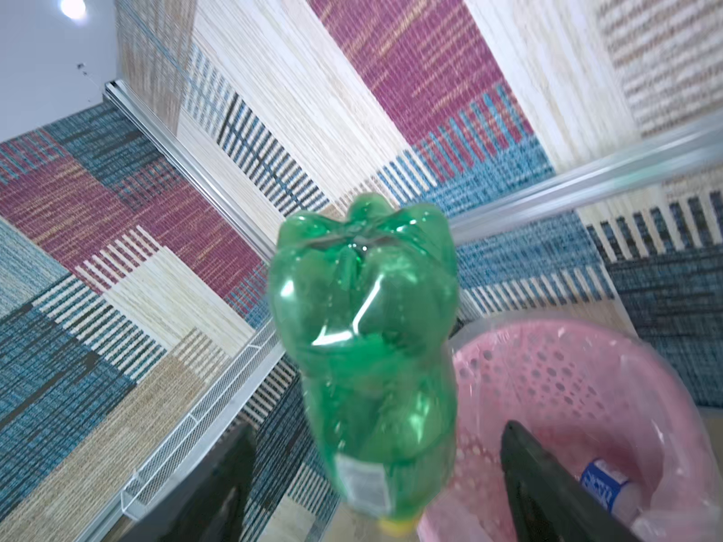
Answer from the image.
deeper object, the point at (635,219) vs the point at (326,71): The point at (326,71)
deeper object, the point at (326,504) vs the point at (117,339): The point at (326,504)
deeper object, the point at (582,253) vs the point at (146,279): The point at (146,279)
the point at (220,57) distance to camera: 45.4 cm
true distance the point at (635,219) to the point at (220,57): 57.5 cm
